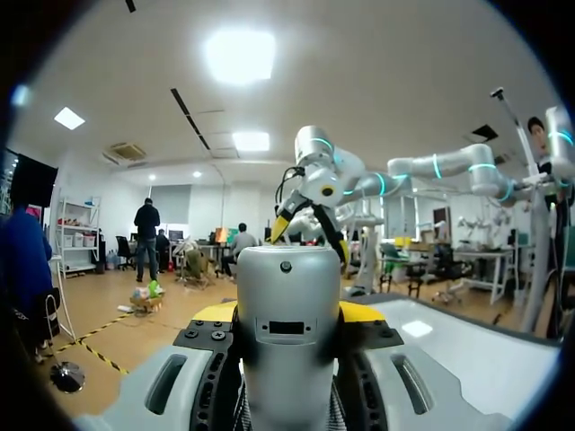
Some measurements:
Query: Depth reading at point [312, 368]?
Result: I'd estimate 0.07 metres.
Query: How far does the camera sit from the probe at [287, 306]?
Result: It's about 0.07 metres away.
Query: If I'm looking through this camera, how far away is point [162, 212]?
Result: That's 4.38 metres.
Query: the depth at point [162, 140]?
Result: Somewhere near 2.59 metres.
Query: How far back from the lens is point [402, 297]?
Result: I'd estimate 0.58 metres.
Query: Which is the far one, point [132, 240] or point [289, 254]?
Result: The more distant is point [132, 240].
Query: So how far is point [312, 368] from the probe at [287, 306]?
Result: About 0.04 metres.
